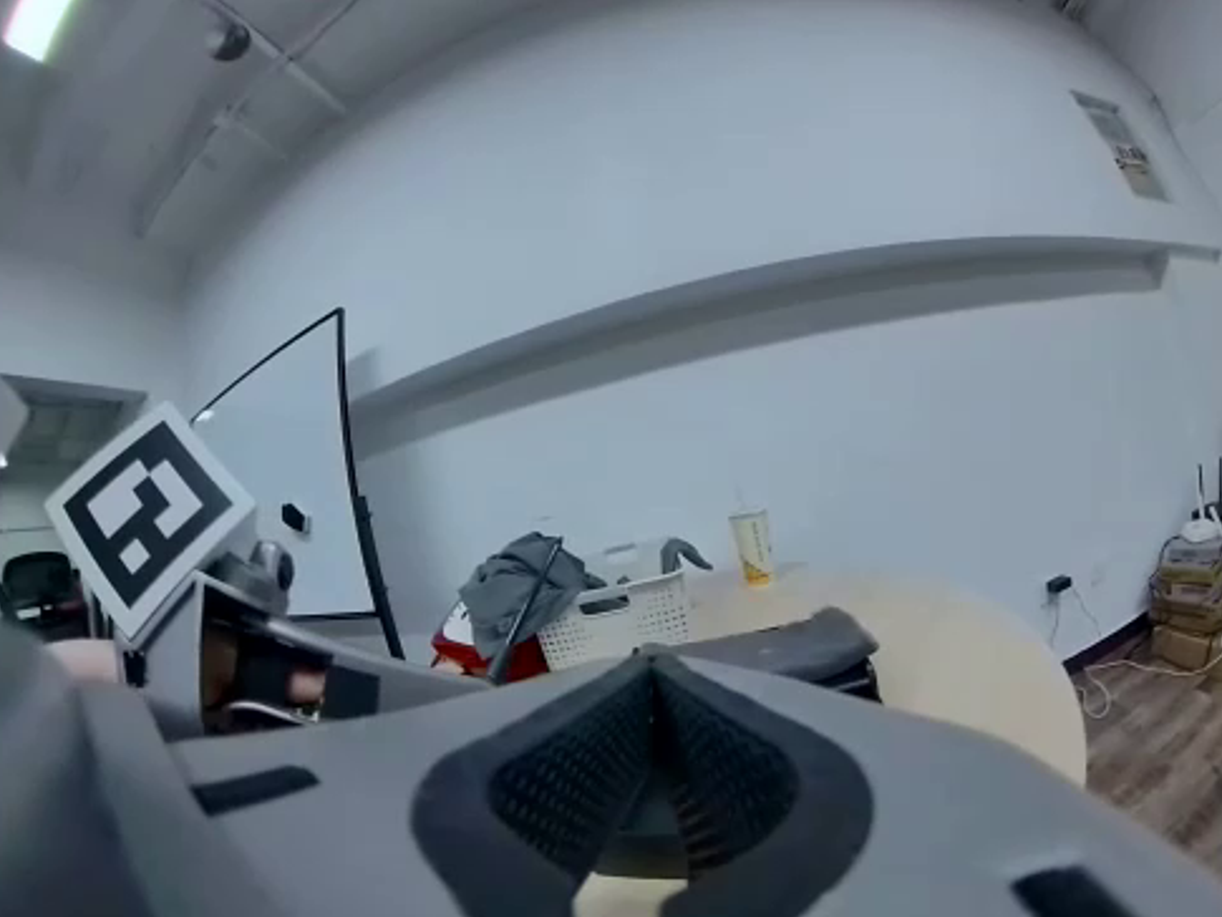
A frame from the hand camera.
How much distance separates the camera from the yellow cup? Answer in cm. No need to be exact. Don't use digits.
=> seventy-four centimetres
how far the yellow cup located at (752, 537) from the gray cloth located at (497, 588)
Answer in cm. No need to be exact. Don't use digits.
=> forty-eight centimetres
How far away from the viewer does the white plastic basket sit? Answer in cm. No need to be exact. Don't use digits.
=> fifty-one centimetres
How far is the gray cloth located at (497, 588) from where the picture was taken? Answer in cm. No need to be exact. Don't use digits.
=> fifty-one centimetres
